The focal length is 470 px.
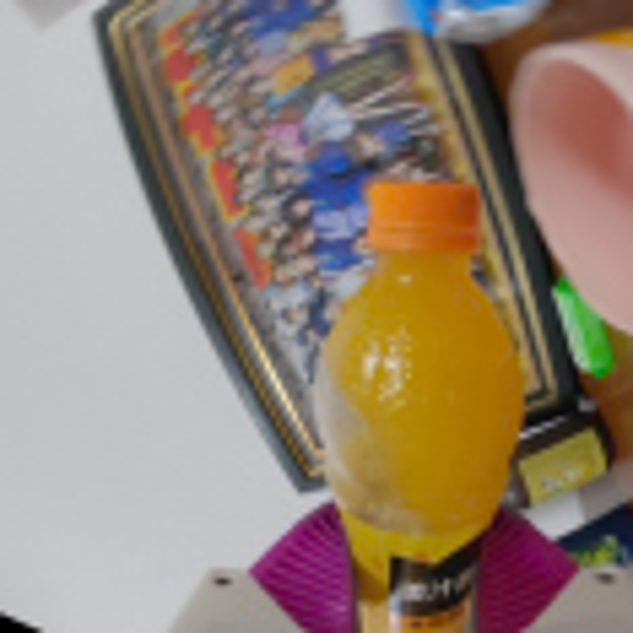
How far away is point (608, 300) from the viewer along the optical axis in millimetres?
138

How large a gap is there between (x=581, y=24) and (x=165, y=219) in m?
0.409

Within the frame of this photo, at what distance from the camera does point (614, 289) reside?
0.455ft

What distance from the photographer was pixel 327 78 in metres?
0.405

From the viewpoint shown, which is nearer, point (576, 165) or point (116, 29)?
point (576, 165)

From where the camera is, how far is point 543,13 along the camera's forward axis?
23.1 cm

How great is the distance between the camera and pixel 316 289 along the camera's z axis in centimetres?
48.1

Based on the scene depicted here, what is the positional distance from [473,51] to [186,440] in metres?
0.598

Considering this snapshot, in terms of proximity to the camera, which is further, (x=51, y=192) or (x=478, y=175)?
(x=51, y=192)

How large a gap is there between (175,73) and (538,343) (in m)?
0.473

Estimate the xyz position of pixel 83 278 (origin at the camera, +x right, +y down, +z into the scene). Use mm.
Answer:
(-322, -50, 587)

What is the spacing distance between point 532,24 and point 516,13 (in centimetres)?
4.2

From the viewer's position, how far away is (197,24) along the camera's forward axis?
16.20 inches

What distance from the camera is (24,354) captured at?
24.86 inches

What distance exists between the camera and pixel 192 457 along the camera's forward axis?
2.147ft

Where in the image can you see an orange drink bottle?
(419,392)

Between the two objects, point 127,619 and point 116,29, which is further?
point 127,619

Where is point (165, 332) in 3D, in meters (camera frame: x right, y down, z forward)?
(-0.201, 0.021, 0.599)
